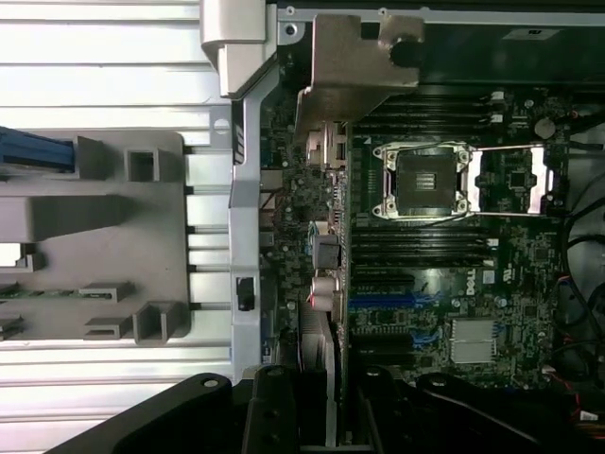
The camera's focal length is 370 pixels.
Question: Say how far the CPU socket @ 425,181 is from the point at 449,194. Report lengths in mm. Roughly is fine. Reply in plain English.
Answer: They're about 26mm apart.

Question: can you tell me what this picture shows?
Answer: a dark gripper reaches in over an opened computer with its circuit board exposed, next to a grey tray with molded compartments on a ribbed silvery surface.

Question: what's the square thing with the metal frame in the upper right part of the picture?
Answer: it's a cpu socket with its metal retention frame.

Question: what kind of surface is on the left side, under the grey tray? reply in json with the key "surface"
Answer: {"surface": "ribbed, silvery metal-looking surface"}

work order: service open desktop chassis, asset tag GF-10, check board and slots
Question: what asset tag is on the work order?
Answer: the asset tag is GF-10.

